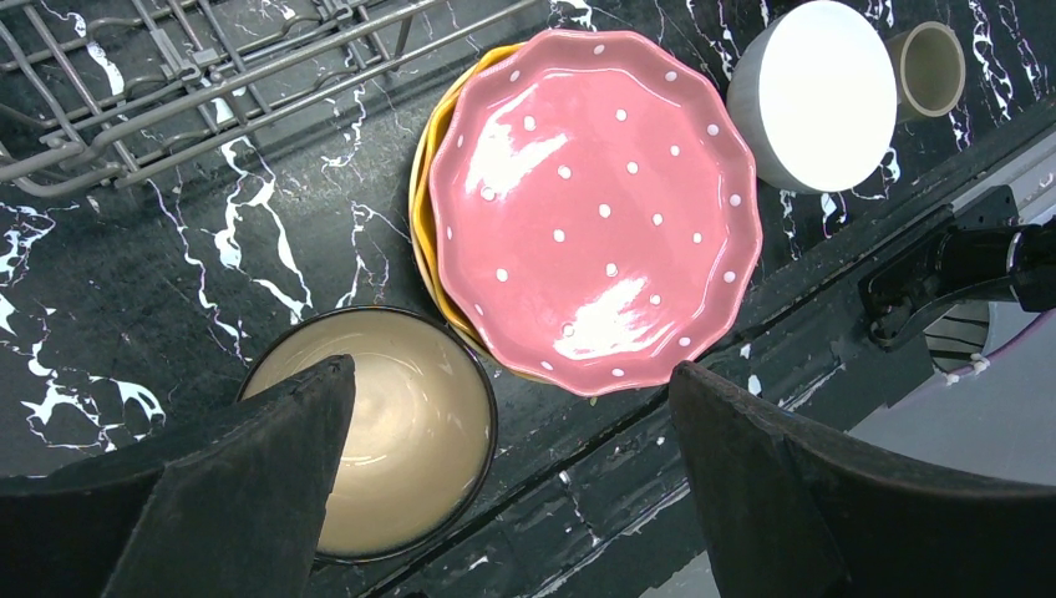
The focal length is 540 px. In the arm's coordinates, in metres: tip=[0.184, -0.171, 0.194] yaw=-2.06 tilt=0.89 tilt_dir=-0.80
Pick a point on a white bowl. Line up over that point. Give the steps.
White bowl: pixel (812, 99)
Going straight down, the gripper lands at: (428, 331)
Error right in the image: about 0.239 m
Error up in the image: about 0.138 m
Image right, in the arm's axes = (cos(yaw), sin(yaw)) = (cos(-2.06), sin(-2.06)) = (-0.470, -0.883)
Image up, in the arm's axes = (-sin(yaw), cos(yaw)) = (0.883, -0.470)
Move = error right * image right + error up * image up = 0.239 * (-0.470, -0.883) + 0.138 * (0.883, -0.470) = (0.010, -0.276) m
Target = tip + move = (0.184, -0.171) + (0.010, -0.276) = (0.194, -0.447) m
Distance to move = sqrt(0.010^2 + (-0.276)^2) = 0.276 m
Lined up already (within 0.02 m)? 0.276 >= 0.02, so no
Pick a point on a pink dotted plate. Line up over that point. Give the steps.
Pink dotted plate: pixel (592, 177)
Going straight down, the gripper lands at: (428, 331)
Error right in the image: about 0.096 m
Error up in the image: about 0.082 m
Image right, in the arm's axes = (cos(yaw), sin(yaw)) = (cos(-2.06), sin(-2.06)) = (-0.470, -0.883)
Image up, in the arm's axes = (-sin(yaw), cos(yaw)) = (0.883, -0.470)
Move = error right * image right + error up * image up = 0.096 * (-0.470, -0.883) + 0.082 * (0.883, -0.470) = (0.027, -0.123) m
Target = tip + move = (0.184, -0.171) + (0.027, -0.123) = (0.211, -0.294) m
Distance to move = sqrt(0.027^2 + (-0.123)^2) = 0.126 m
Lined up already (within 0.02 m)? 0.126 >= 0.02, so no
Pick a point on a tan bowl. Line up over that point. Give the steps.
Tan bowl: pixel (420, 445)
Going straight down, the gripper lands at: (428, 331)
Error right in the image: about 0.003 m
Error up in the image: about -0.067 m
Image right, in the arm's axes = (cos(yaw), sin(yaw)) = (cos(-2.06), sin(-2.06)) = (-0.470, -0.883)
Image up, in the arm's axes = (-sin(yaw), cos(yaw)) = (0.883, -0.470)
Move = error right * image right + error up * image up = 0.003 * (-0.470, -0.883) + (-0.067) * (0.883, -0.470) = (-0.061, 0.029) m
Target = tip + move = (0.184, -0.171) + (-0.061, 0.029) = (0.123, -0.142) m
Distance to move = sqrt((-0.061)^2 + 0.029^2) = 0.068 m
Lined up already (within 0.02 m)? 0.068 >= 0.02, so no
